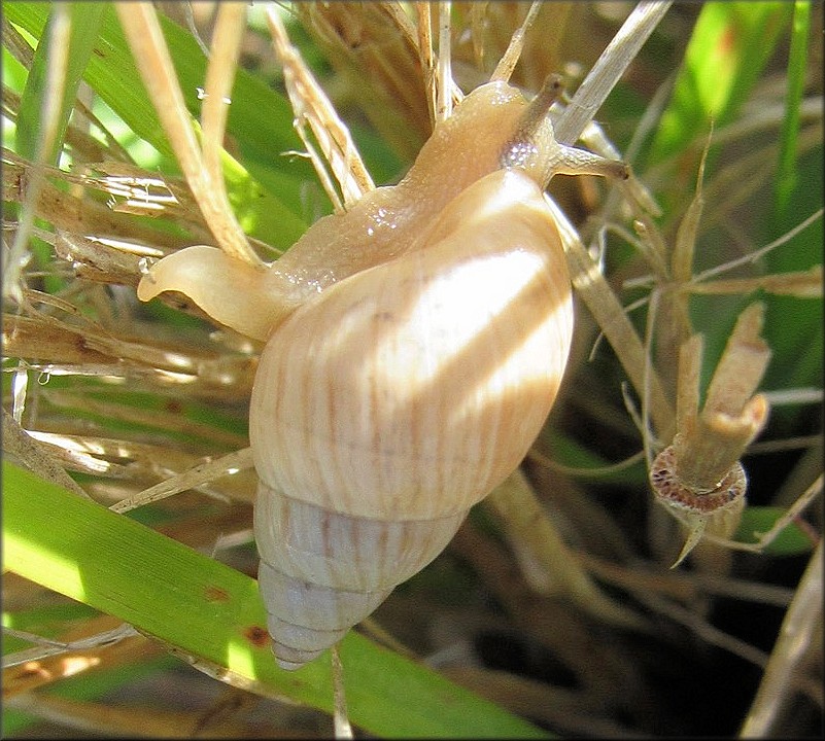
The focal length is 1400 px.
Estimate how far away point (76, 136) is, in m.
0.081
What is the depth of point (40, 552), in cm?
6.7
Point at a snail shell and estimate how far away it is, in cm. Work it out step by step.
Location: (398, 361)
Endpoints: (274, 649), (517, 94)
Size in pixels = √((517 - 274)² + (649 - 94)²) = 606 px
True size ≈ 3.0 cm
Depth = focal length × true size / size in pixels = 1400 × 3.0 / 606 = 6.9 cm
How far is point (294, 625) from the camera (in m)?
0.071
